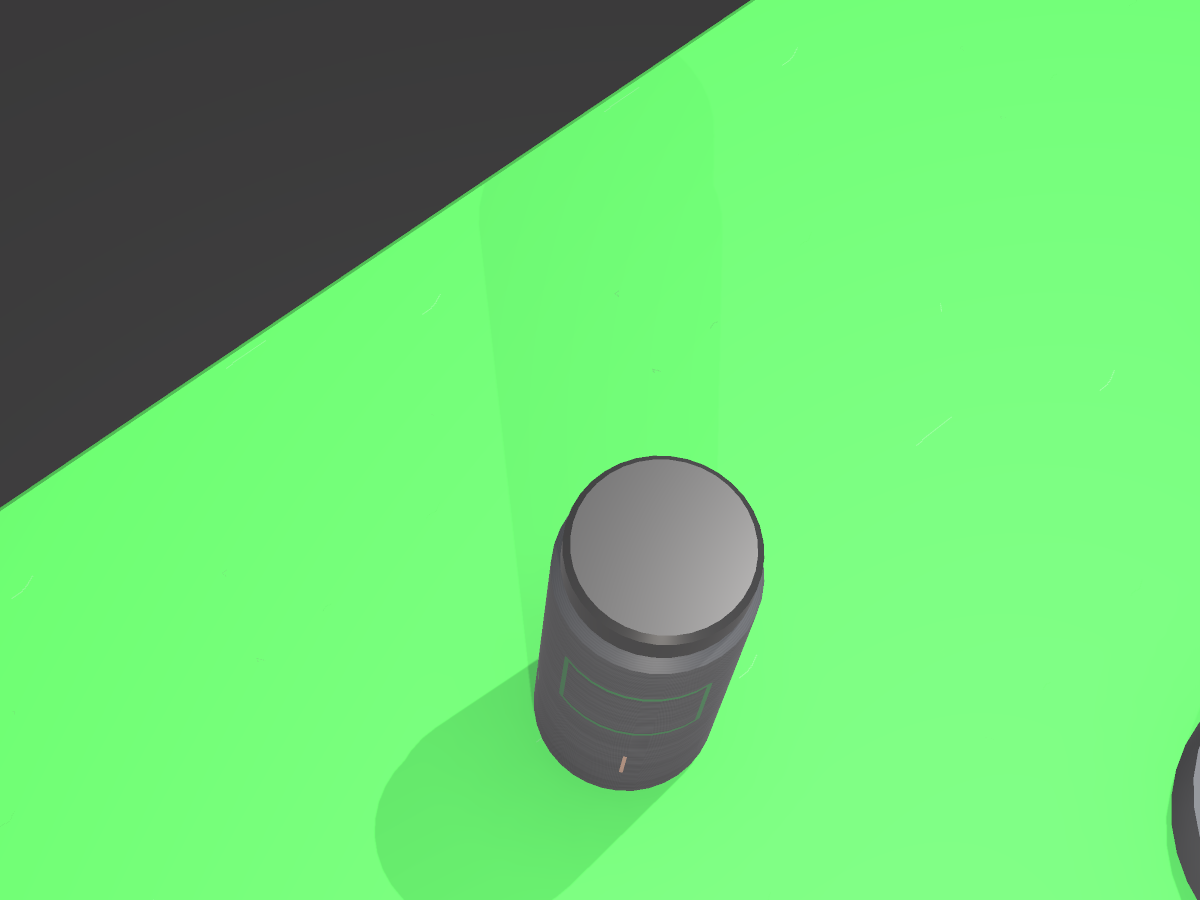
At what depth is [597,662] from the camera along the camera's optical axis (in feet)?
2.016

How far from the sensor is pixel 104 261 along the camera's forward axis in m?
1.827

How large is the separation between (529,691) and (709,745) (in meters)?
0.063

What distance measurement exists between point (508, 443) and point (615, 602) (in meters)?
0.190

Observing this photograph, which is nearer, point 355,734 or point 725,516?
point 725,516

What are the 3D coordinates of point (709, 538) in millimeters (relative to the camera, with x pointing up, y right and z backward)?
(-24, 30, -603)

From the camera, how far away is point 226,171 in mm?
1869

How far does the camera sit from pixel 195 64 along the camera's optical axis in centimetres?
190.8

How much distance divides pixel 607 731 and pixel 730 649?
69 millimetres

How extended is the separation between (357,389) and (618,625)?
0.718ft

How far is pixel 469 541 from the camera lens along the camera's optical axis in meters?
0.760

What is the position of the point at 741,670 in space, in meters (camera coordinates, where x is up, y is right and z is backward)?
(-0.074, 0.048, -0.748)

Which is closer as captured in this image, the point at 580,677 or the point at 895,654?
the point at 580,677

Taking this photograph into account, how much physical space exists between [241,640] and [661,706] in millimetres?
173

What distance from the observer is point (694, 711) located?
654 mm

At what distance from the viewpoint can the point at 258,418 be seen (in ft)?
2.536

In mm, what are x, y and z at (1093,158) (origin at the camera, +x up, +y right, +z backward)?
(110, 186, -838)

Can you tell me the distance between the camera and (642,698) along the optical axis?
629mm

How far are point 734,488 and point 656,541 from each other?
1.08 inches

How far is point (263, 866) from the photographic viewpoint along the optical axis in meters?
0.711
